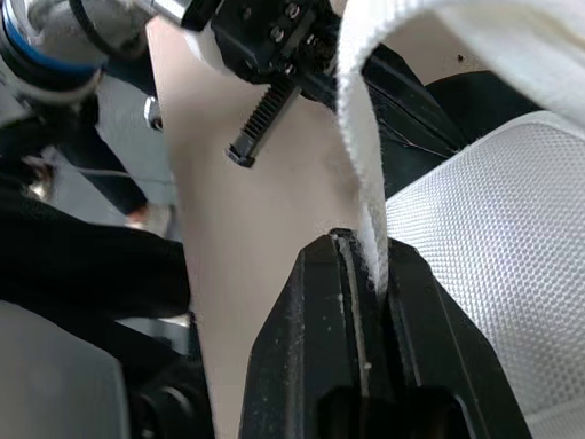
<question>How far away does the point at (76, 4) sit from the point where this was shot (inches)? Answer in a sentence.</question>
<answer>The distance from the camera to the point at (76, 4) is 7.8in.</answer>
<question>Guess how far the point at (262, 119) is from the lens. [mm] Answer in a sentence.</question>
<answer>From where the picture was taken, the point at (262, 119) is about 200mm away.</answer>
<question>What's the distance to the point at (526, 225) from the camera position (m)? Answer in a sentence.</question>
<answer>The point at (526, 225) sits 0.120m from the camera.</answer>
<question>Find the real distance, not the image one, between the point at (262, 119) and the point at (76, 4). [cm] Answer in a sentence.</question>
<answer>The distance from the point at (262, 119) to the point at (76, 4) is 9.7cm.</answer>
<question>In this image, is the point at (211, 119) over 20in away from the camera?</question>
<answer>no</answer>
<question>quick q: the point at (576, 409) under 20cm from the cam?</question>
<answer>yes</answer>
